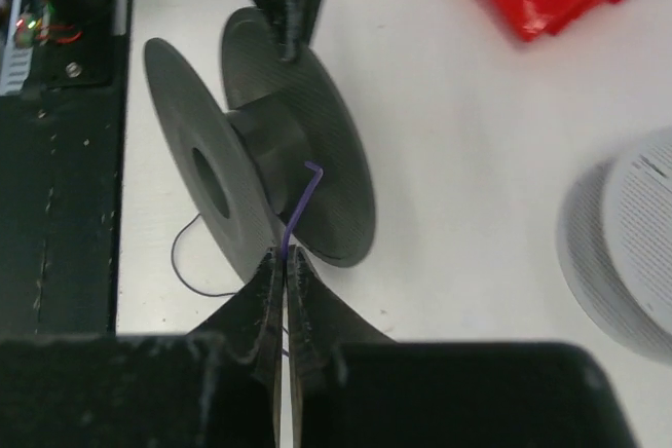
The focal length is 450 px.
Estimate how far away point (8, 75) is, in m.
0.461
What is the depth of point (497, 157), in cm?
43.5
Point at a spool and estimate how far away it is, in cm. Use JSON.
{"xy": [641, 219], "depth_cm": 34.6}
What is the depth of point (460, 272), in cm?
39.8
